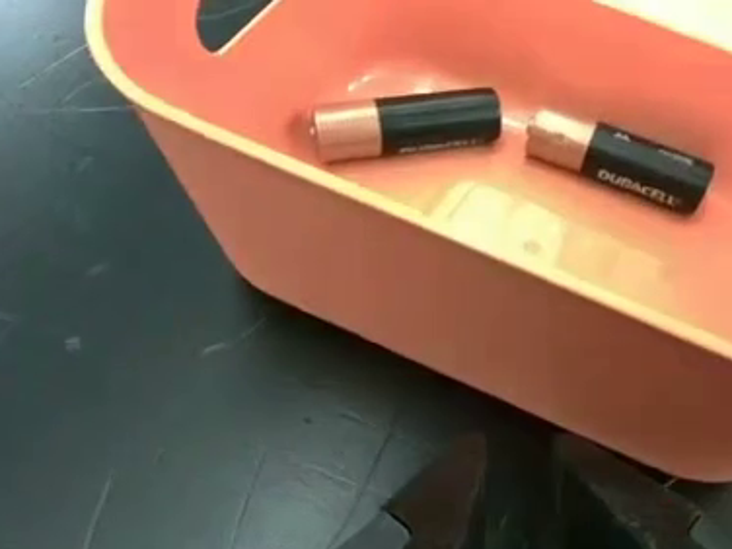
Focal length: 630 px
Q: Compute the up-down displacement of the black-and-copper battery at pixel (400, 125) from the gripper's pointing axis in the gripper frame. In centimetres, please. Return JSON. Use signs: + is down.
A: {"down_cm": -5.6}
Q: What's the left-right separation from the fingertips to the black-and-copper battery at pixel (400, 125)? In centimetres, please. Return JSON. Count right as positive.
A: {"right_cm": -2.6}
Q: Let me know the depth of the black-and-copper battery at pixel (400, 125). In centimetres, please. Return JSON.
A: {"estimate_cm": 16.5}
